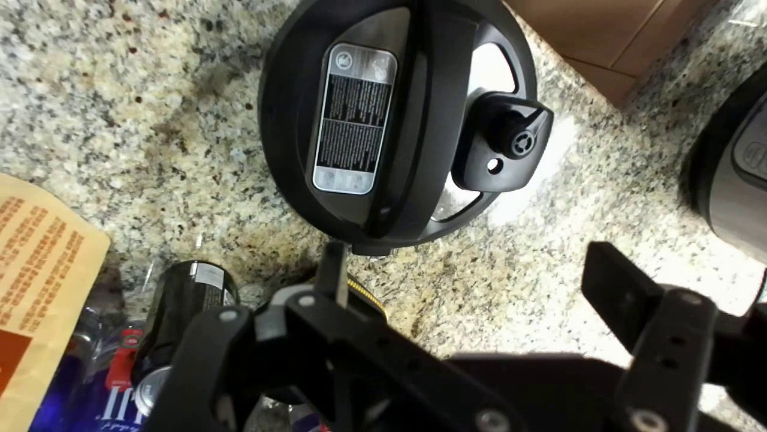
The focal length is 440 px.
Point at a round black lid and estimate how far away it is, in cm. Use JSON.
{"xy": [407, 120], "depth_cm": 29.0}
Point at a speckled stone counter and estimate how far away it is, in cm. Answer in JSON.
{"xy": [150, 150], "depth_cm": 32.9}
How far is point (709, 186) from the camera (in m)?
0.453
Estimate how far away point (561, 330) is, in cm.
56.2
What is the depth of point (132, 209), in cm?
34.6
